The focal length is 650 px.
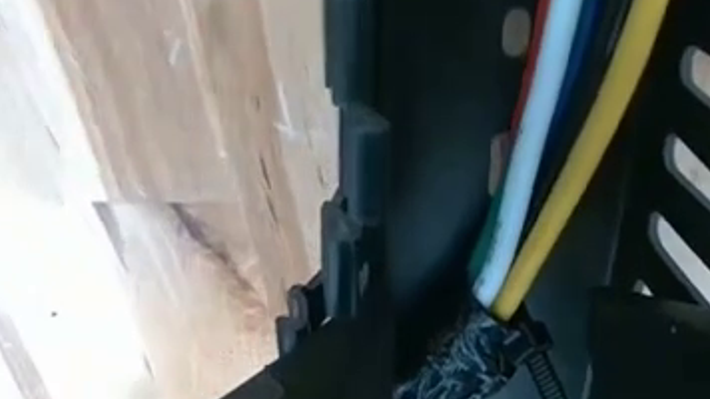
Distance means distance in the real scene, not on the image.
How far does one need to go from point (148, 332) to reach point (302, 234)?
6.5 centimetres

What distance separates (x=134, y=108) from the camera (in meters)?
0.16

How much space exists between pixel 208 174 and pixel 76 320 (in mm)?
75

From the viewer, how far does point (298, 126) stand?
5.91 inches

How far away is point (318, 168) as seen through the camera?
0.15m

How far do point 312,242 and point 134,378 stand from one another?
0.09 m

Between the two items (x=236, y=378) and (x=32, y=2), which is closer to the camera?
(x=32, y=2)

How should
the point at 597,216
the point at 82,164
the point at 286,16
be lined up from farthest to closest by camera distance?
the point at 82,164 > the point at 286,16 > the point at 597,216

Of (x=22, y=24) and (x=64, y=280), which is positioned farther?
(x=64, y=280)

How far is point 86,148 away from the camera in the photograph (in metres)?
0.17

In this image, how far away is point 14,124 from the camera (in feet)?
0.57

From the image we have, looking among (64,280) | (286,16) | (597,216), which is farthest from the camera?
(64,280)

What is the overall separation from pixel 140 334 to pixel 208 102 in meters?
0.08

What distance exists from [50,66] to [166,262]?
0.186 feet

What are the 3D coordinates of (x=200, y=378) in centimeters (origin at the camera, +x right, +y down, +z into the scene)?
(-4.6, 5.4, 20.3)

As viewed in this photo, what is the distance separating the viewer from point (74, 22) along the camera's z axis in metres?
0.15

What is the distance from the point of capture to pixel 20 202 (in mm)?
186

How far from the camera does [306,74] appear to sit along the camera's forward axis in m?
0.14

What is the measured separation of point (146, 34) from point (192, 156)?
0.03 metres

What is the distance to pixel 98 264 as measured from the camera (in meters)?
0.19

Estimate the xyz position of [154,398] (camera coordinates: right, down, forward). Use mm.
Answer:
(-63, 63, 214)

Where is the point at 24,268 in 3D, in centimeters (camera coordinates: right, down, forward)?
(-9.5, 2.0, 19.9)

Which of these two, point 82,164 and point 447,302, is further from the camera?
point 82,164
